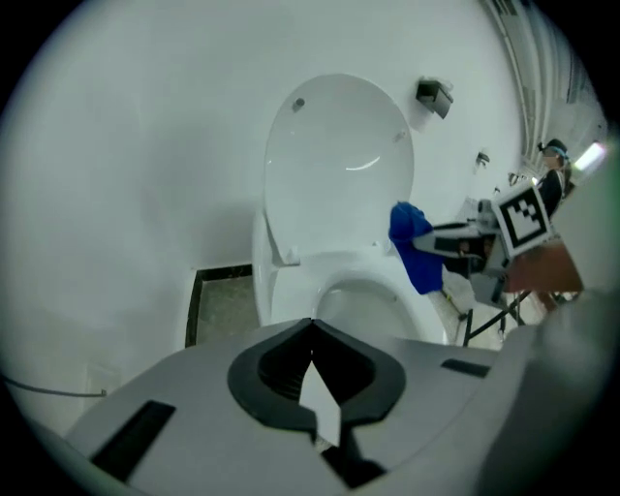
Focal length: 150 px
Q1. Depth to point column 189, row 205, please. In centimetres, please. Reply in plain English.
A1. About 45.2 cm.

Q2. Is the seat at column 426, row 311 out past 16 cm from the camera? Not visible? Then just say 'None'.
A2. Yes.

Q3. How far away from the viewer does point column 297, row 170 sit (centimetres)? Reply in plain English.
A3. Estimated at 25.6 cm.

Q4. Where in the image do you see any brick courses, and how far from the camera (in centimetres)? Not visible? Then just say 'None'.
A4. None

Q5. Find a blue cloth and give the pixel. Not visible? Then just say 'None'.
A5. column 415, row 247

